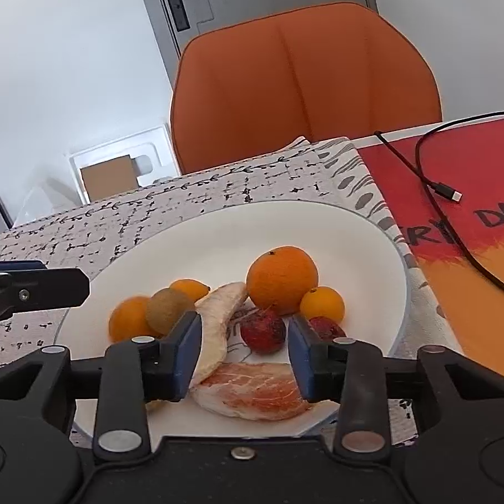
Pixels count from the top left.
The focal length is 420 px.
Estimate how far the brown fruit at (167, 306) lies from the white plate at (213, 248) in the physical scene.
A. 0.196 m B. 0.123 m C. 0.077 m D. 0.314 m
C.
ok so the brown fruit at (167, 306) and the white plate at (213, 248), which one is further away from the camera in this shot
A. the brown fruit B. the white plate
B.
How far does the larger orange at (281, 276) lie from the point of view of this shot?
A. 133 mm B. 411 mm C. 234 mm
C.
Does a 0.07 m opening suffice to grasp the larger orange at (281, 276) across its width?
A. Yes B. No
A.
